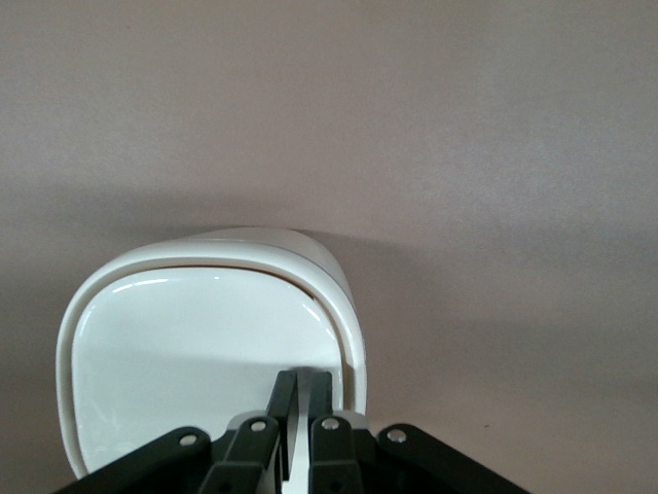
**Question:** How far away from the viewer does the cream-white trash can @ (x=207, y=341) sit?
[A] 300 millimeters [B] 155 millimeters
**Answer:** B

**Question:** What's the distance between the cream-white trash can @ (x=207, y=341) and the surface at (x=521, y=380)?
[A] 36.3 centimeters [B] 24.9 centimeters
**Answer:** B

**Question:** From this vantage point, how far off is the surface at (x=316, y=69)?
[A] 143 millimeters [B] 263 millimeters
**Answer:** B

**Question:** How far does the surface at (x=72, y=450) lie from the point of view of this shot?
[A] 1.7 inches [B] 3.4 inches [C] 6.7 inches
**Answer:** C

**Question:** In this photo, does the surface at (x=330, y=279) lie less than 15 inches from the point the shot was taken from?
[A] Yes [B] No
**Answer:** A

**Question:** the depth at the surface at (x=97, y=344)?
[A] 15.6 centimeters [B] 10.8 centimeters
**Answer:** A

